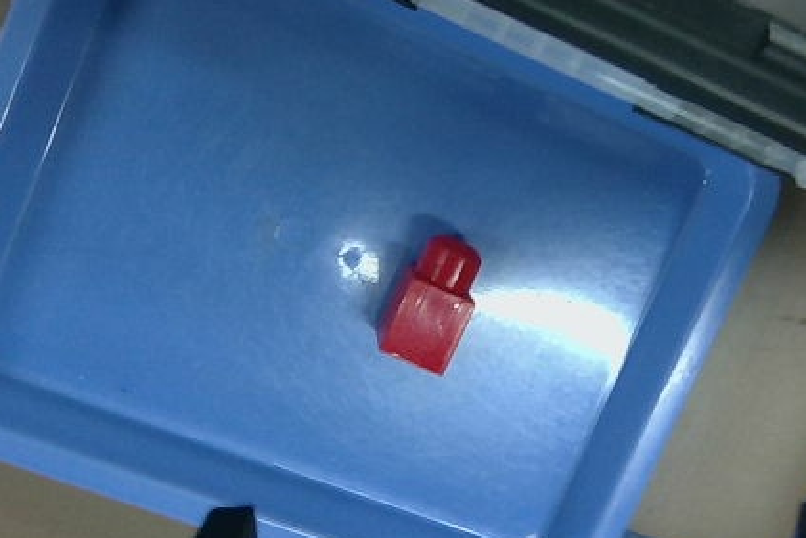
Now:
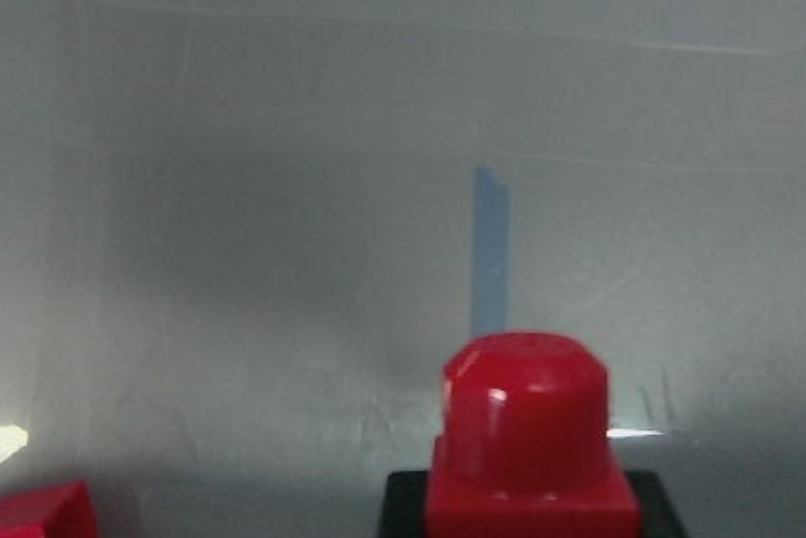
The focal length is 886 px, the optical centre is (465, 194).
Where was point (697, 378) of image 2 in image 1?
out of view
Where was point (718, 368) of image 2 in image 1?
out of view
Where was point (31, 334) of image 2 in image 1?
out of view
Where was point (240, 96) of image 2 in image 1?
out of view
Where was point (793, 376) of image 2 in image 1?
out of view
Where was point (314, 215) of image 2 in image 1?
out of view
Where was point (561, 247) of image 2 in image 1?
out of view
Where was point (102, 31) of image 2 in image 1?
out of view
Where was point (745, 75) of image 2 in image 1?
out of view
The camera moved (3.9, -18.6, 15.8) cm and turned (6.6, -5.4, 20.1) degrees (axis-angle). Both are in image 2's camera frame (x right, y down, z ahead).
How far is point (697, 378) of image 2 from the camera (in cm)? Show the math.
In image 1: out of view, so can't triangulate
Depth by eye ≈ 25.2 cm
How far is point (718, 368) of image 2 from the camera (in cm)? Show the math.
In image 1: out of view, so can't triangulate
Depth by eye ≈ 25.3 cm
